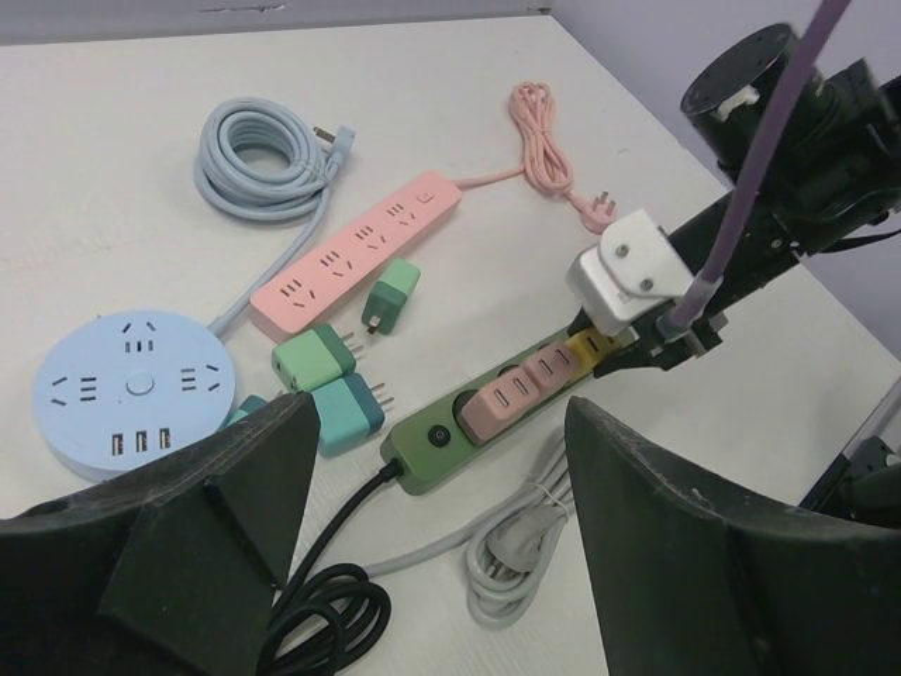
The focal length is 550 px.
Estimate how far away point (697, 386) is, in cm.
52.4
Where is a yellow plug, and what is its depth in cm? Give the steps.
Position in the image: (589, 344)
Endpoints: (571, 336), (597, 364)
Size in pixels = sqrt((597 - 571)^2 + (364 - 336)^2) = 38 px
Actual size: about 2.7 cm
Distance from the camera = focal length * actual size / size in pixels = 550 * 2.7 / 38 = 39.1 cm
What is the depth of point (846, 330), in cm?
65.9
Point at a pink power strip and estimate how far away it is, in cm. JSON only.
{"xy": [314, 282], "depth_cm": 40.8}
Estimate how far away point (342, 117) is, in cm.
55.7
